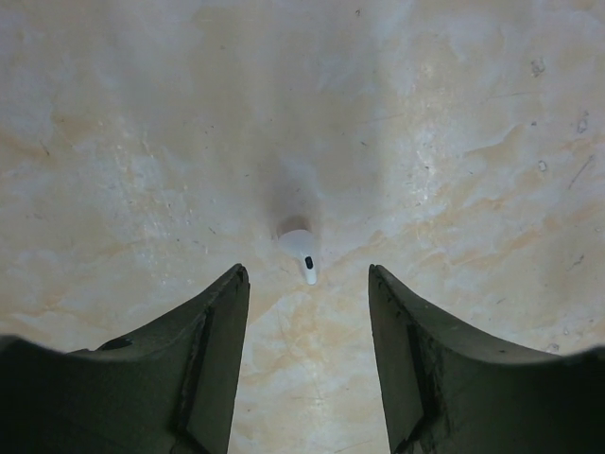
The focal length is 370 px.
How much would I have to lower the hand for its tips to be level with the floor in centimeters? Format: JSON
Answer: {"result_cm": 3.5}
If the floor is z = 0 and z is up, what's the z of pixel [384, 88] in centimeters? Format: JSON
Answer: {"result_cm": 0.0}
